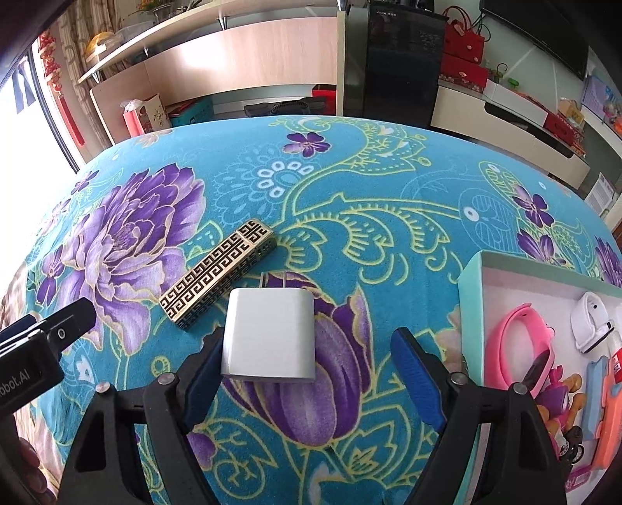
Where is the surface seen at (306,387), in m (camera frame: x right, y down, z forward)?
(-0.002, 0.060, 0.108)

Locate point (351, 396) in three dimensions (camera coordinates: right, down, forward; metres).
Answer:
(0.020, 0.064, 0.103)

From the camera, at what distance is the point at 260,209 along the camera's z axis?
0.541 ft

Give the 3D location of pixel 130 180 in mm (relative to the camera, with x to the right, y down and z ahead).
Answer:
(-215, -103, 211)

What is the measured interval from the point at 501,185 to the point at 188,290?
0.287 m

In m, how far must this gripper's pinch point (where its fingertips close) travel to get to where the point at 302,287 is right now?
0.027

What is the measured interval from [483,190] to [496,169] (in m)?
0.060

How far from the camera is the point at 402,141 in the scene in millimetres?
203

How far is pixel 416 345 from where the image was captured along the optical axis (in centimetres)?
9.3

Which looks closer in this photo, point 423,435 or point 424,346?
point 423,435

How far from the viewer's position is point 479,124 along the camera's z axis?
0.800 m

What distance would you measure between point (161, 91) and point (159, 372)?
5.580ft

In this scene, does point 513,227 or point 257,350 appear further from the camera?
point 513,227

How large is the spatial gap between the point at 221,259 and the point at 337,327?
7.5 cm

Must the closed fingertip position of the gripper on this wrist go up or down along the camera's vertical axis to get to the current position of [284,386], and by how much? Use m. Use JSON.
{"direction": "down", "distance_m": 0.023}

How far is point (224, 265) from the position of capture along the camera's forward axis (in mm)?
128

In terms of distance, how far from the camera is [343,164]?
0.185 meters

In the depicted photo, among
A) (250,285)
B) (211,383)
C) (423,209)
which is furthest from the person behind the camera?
(423,209)

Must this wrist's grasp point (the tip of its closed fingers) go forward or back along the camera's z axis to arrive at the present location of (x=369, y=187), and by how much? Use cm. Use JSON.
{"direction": "forward", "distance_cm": 4.2}

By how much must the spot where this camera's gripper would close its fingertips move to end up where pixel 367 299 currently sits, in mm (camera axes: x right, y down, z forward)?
(31, -18, 2)

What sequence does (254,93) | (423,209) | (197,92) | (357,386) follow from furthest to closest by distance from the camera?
1. (254,93)
2. (197,92)
3. (423,209)
4. (357,386)

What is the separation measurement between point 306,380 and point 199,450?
72mm

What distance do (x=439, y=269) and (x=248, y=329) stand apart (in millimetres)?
119

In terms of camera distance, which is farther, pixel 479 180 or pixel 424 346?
pixel 479 180

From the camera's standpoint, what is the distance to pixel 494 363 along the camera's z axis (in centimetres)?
8.9

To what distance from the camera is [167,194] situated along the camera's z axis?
0.609 feet

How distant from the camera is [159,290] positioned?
13.5 centimetres
